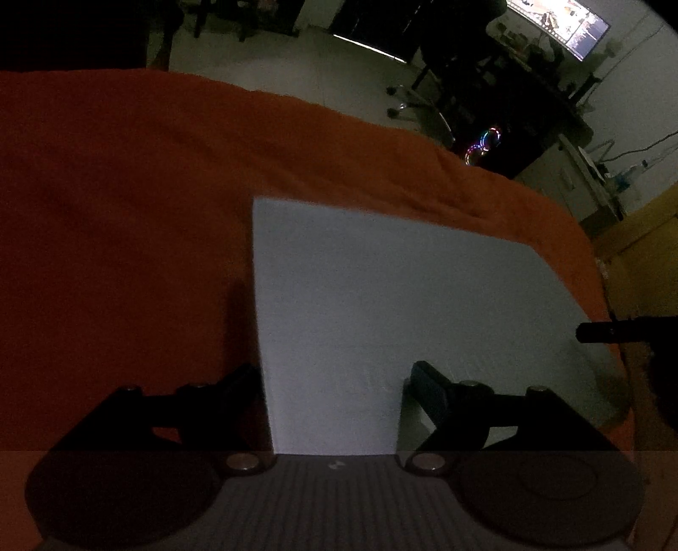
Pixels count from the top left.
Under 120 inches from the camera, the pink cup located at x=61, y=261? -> Pink cup not visible.
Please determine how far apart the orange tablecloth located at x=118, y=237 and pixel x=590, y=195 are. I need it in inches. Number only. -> 50.0
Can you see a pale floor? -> Yep.
